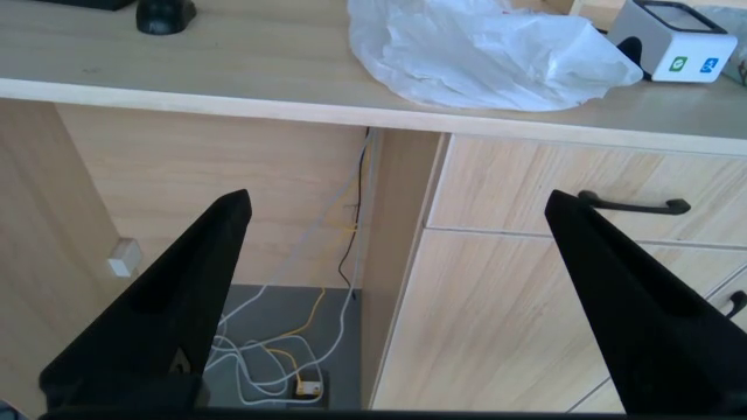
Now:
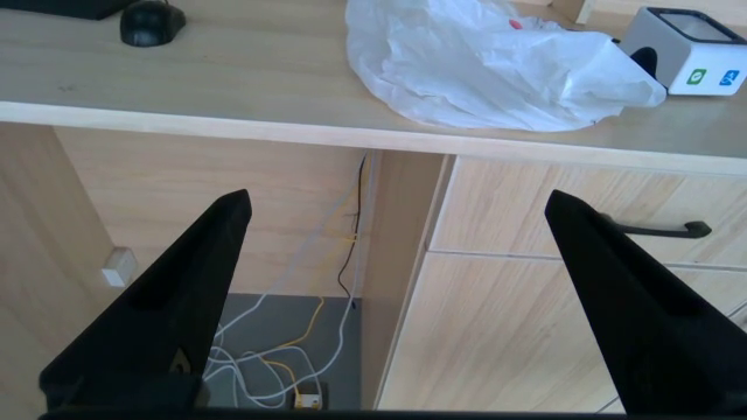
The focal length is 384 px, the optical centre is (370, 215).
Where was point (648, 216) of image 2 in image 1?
[631, 193]
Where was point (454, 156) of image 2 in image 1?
[449, 135]
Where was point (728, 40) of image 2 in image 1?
[708, 29]
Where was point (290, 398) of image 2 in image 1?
[291, 385]
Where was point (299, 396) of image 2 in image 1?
[301, 382]
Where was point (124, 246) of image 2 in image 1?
[129, 237]
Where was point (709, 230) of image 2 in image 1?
[688, 207]
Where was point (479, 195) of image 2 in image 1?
[473, 172]
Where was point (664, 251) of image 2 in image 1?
[648, 228]
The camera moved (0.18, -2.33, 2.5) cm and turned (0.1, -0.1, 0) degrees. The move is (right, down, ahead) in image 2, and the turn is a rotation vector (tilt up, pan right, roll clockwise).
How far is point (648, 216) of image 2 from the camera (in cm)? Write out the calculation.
Match in image 1: (631, 193)
Lens distortion: small
Corrected for the turn = (631, 193) rotated by (-0.1, 0.1, 0) degrees = (632, 194)
Disparity in y = 194 − 216 = -22 px
Pixels from centre = 194 − 215 = -21 px
Depth = (focal length × move down − pixels from centre × move ahead) / disparity = (384 × (-2.33) − (-21) × 2.5) / (-22) = (-894.72 − (-52.5)) / (-22) = -842.22 / (-22) = 38.3 cm
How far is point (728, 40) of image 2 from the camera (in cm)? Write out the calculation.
Match in image 1: (708, 29)
Lens distortion: small
Corrected for the turn = (708, 29) rotated by (-0.1, 0.1, 0) degrees = (709, 30)
Disparity in x = 709 − 728 = -19 px
Pixels from centre = 709 − 370 = 339 px
Depth = (focal length × move right − pixels from centre × move ahead) / disparity = (384 × 0.18 − 339 × 2.5) / (-19) = (69.12 − 847.5) / (-19) = -778.38 / (-19) = 41.0 cm
